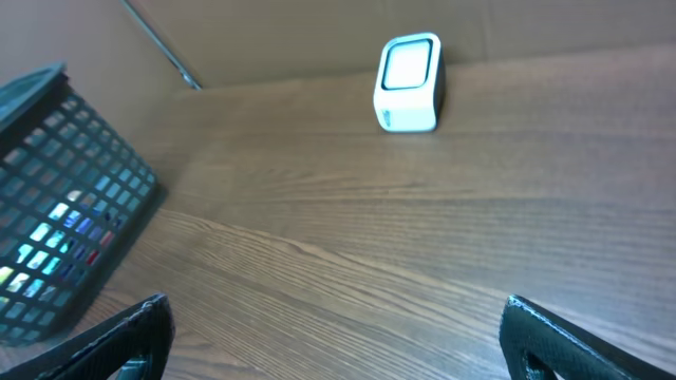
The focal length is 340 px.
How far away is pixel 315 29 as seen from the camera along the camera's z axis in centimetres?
66.1

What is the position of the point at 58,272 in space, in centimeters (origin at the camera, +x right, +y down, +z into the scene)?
(-43.6, 13.3, 53.5)

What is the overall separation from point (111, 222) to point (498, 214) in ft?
2.03

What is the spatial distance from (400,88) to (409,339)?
0.33 meters

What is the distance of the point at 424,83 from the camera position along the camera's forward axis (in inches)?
18.70

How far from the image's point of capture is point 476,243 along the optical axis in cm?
37.4

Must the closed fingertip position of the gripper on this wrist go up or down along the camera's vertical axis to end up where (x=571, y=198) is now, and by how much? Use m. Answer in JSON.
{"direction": "up", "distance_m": 0.024}

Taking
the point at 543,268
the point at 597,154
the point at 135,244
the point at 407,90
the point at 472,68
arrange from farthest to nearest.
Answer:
the point at 135,244, the point at 472,68, the point at 407,90, the point at 597,154, the point at 543,268

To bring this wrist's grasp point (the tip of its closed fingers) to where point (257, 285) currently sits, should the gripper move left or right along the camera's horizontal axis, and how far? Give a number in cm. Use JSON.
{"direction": "left", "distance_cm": 10.5}

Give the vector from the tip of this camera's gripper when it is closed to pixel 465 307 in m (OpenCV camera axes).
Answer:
(0.130, 0.084, 0.246)

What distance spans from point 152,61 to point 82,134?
0.55m

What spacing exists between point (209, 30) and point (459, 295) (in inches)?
31.05

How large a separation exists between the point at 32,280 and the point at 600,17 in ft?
2.87

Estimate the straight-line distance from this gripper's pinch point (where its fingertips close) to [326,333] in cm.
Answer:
31.6

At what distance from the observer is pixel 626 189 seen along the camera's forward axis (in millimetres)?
344

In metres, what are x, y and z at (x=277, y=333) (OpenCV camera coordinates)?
(-0.069, 0.174, 0.410)

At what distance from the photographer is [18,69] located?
77.0cm

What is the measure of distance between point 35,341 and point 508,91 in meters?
0.81

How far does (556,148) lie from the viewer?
1.323 ft

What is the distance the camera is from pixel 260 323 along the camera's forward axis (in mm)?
427

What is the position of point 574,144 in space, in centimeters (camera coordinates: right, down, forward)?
(28.0, -5.2, 39.7)

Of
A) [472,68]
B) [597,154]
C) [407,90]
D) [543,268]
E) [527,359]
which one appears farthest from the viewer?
[472,68]

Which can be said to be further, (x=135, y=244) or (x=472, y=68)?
(x=135, y=244)

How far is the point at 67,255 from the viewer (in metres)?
0.54

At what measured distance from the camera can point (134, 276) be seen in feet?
1.93

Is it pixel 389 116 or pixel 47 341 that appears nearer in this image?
pixel 389 116
